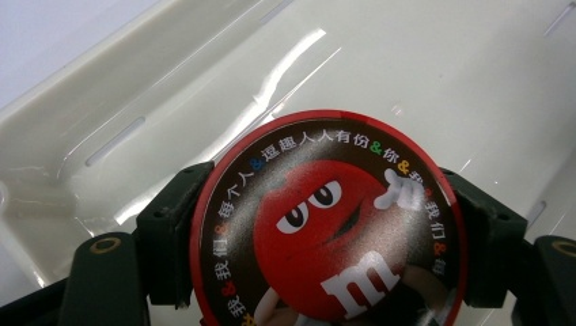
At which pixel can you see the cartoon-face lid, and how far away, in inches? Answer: column 326, row 218, 3 in
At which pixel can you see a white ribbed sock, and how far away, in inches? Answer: I can't find the white ribbed sock in this picture.
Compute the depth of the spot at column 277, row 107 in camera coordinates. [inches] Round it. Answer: about 6 in
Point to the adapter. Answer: I don't see any adapter in this image.
